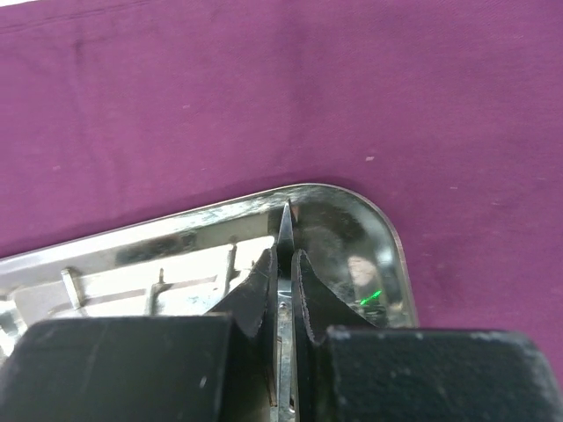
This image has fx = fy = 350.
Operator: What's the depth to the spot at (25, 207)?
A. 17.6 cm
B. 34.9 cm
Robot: A. 17.6 cm
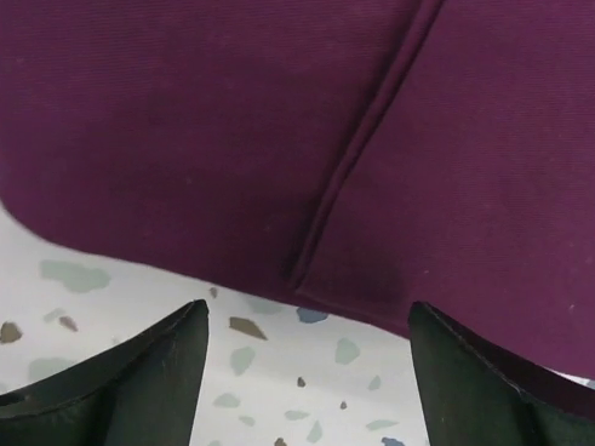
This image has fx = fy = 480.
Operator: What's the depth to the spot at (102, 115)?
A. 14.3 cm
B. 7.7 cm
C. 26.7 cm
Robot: A. 14.3 cm
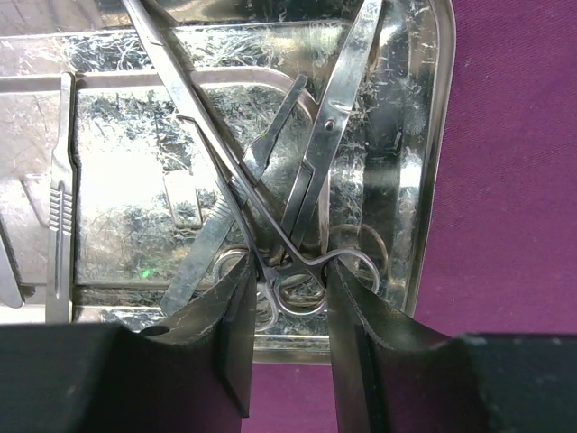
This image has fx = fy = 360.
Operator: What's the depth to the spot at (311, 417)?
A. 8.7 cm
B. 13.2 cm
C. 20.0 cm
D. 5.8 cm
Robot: C. 20.0 cm
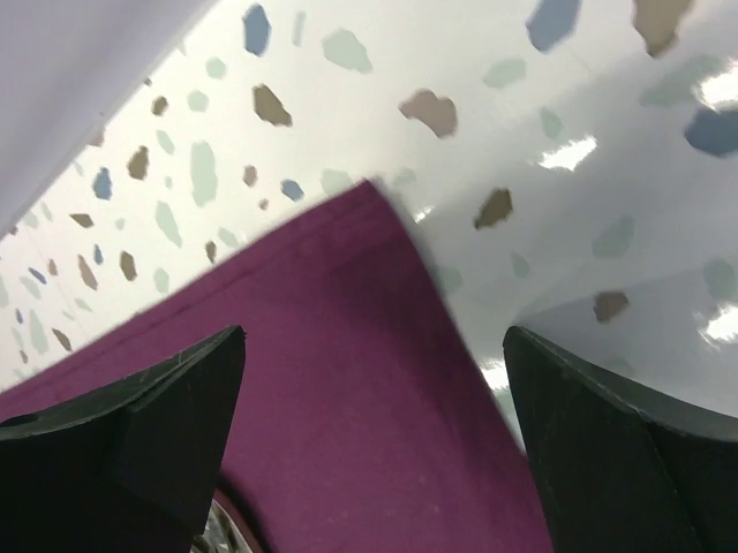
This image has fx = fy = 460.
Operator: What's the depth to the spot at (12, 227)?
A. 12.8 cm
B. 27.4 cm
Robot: B. 27.4 cm
